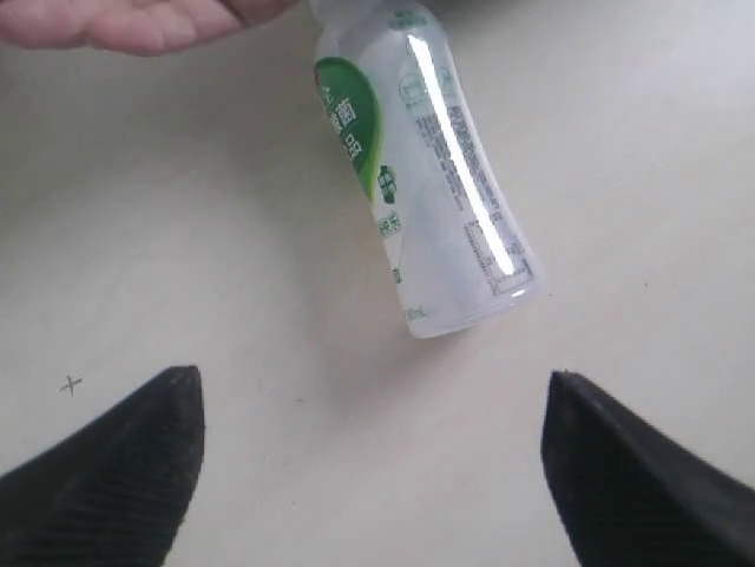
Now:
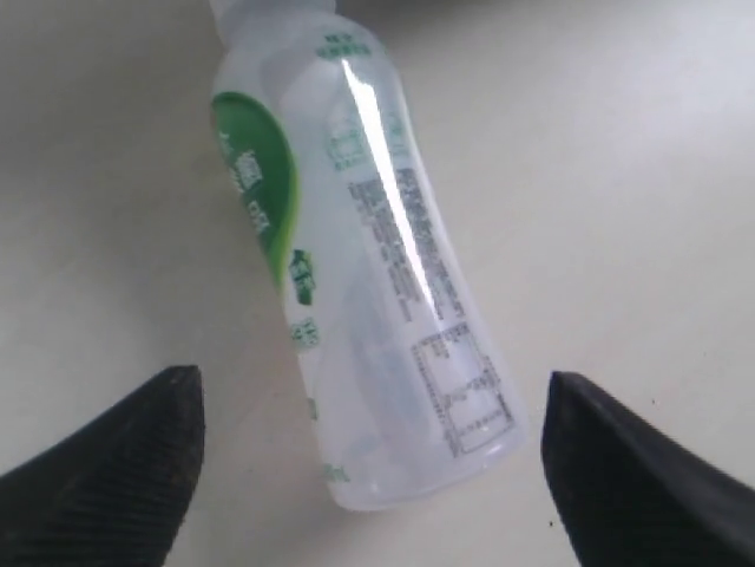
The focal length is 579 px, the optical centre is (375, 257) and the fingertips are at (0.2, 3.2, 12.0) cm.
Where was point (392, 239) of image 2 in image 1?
[447, 156]
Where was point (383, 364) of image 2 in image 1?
[444, 239]
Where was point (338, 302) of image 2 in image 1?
[412, 200]
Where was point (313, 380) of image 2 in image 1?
[397, 256]
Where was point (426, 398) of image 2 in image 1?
[474, 259]
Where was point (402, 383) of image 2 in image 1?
[458, 250]
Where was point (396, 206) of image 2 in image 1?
[449, 133]
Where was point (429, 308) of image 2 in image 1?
[475, 202]
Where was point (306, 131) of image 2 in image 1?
[384, 82]
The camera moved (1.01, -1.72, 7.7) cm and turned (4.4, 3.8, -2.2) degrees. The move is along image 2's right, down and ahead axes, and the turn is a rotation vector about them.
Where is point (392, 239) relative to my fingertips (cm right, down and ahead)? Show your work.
In image 1: (447, 156)
Lens distortion: small
With the camera's turn undone = (447, 156) rotated by (-4.4, -3.8, 2.2) degrees = (411, 204)
Parallax in y = 204 − 239 = -35 px
Pixels from centre = 204 − 257 = -53 px
Depth = (focal length × move down − pixels from centre × move ahead) / parallax = (579 × (-1.72) − (-53) × 7.7) / (-35) = (-995.88 − (-408.1)) / (-35) = -587.78 / (-35) = 16.8 cm
Right of the camera = (x − centre x) × depth / focal length = (392 − 375) × 16.8 / 579 = 0.5 cm
Down from the camera = (y − centre y) × depth / focal length = (239 − 257) × 16.8 / 579 = -0.5 cm
From the fingertips = (right, down, depth) − fingertips = (0.5, -0.5, 16.8) − (0.2, 3.2, 12.0) = (0.3, -3.7, 4.8) cm
Between the fingers? no
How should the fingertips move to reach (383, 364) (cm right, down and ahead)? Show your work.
In image 1: (444, 239)
Lens distortion: small
With the camera's turn undone = (444, 239) rotated by (-4.4, -3.8, 2.2) degrees = (405, 285)
Parallax in y = 285 − 364 = -79 px
Pixels from centre = 285 − 257 = 28 px
Depth = (focal length × move down − pixels from centre × move ahead) / parallax = (579 × (-1.72) − 28 × 7.7) / (-79) = (-995.88 − 215.6) / (-79) = -1211.48 / (-79) = 15.3 cm
Right of the camera = (x − centre x) × depth / focal length = (383 − 375) × 15.3 / 579 = 0.2 cm
Down from the camera = (y − centre y) × depth / focal length = (364 − 257) × 15.3 / 579 = 2.8 cm
From the fingertips = (right, down, depth) − fingertips = (0.2, 2.8, 15.3) − (0.2, 3.2, 12.0) = (0.0, -0.4, 3.3) cm
Between the fingers? no
